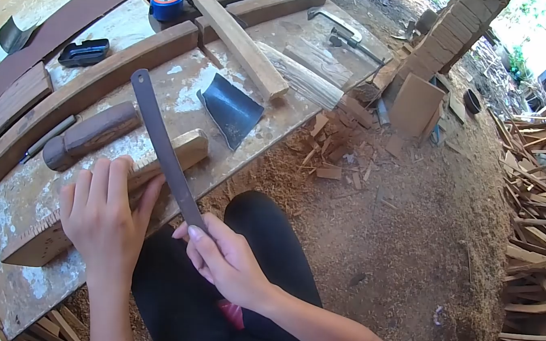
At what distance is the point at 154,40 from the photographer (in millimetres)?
329

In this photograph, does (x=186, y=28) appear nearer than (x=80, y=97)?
No

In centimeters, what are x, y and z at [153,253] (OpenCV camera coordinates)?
(-23.4, 16.5, 43.2)

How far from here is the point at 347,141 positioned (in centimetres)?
129.4

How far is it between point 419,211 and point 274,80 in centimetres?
133.5

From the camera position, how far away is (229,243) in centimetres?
27.5

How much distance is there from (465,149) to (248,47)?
2.098 m

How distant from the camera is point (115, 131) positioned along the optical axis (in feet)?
0.950

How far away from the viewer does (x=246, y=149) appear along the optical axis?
0.354m

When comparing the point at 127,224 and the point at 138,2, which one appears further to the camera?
the point at 138,2

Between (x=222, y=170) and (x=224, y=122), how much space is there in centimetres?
7.6

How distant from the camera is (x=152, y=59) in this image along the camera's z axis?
34.2cm

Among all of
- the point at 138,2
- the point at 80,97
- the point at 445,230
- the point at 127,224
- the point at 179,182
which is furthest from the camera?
the point at 445,230

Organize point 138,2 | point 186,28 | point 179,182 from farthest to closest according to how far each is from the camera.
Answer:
1. point 138,2
2. point 186,28
3. point 179,182

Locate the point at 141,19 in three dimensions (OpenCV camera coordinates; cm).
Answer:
(-27.8, -31.7, 40.1)

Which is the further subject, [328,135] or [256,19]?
[328,135]

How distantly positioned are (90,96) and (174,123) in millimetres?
153

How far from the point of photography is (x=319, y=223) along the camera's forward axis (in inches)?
44.70

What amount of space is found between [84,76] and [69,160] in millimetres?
128

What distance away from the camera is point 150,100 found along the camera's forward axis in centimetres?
21.3

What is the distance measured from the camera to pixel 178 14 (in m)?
0.354

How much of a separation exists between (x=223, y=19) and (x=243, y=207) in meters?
0.364

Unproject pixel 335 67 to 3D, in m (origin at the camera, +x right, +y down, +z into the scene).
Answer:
(0.115, -0.187, 0.417)
